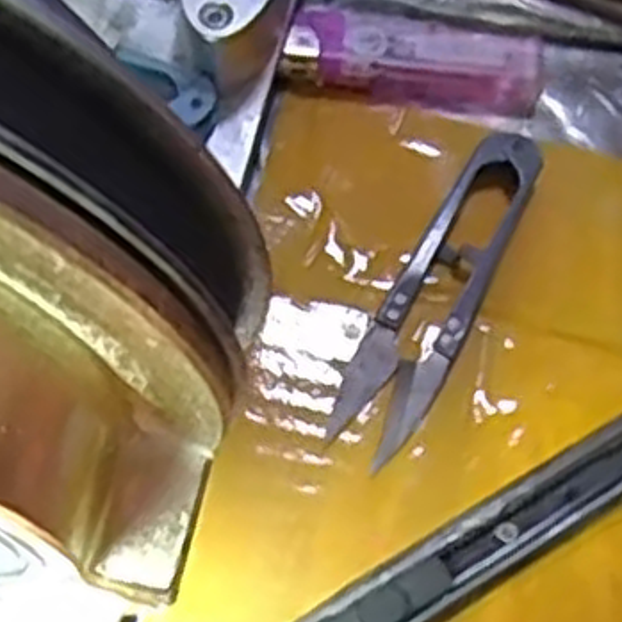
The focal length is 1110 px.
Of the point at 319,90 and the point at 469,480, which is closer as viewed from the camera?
the point at 469,480

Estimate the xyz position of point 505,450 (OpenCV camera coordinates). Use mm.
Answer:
(49, 35, 282)

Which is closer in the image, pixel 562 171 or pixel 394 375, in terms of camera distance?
pixel 394 375

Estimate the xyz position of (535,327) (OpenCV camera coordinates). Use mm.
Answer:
(60, 4, 299)

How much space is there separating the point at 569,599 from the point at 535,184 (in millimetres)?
116

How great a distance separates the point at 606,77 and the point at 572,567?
0.151 m

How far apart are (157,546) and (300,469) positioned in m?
0.137

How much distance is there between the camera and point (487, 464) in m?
0.280

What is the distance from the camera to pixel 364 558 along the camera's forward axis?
0.267 m

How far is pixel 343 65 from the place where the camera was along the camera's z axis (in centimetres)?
32.1

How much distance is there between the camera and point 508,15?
0.346 meters

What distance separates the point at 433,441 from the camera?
0.280 metres

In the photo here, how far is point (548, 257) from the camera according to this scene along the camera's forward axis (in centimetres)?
30.8

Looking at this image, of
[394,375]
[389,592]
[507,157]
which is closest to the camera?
[389,592]

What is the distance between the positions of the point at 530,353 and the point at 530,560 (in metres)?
0.056

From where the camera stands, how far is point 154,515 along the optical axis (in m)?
0.137

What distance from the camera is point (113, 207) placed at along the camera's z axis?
98 millimetres

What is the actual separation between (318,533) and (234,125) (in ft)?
0.360

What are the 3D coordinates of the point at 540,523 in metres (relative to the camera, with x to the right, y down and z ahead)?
(0.055, 0.051, 0.268)

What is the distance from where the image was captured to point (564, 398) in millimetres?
291

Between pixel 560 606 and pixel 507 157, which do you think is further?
pixel 507 157

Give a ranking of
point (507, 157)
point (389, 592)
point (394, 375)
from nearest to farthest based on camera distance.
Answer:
point (389, 592) → point (394, 375) → point (507, 157)
